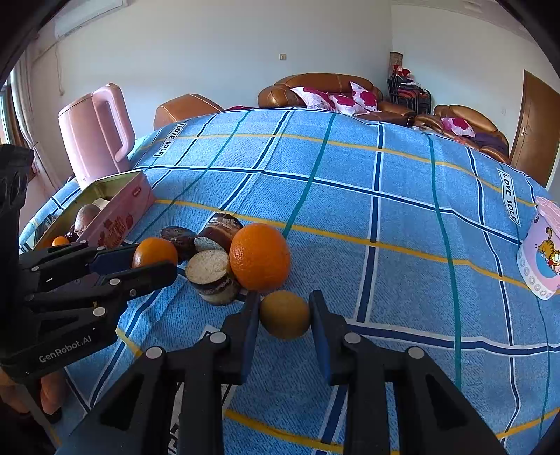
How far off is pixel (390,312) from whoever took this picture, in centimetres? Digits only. 12.8
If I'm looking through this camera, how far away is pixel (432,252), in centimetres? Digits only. 15.9
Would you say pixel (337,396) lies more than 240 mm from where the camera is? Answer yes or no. No.
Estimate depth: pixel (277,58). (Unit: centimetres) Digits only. 187.6
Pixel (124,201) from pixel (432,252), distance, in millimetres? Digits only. 330
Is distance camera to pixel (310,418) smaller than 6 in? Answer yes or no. Yes.
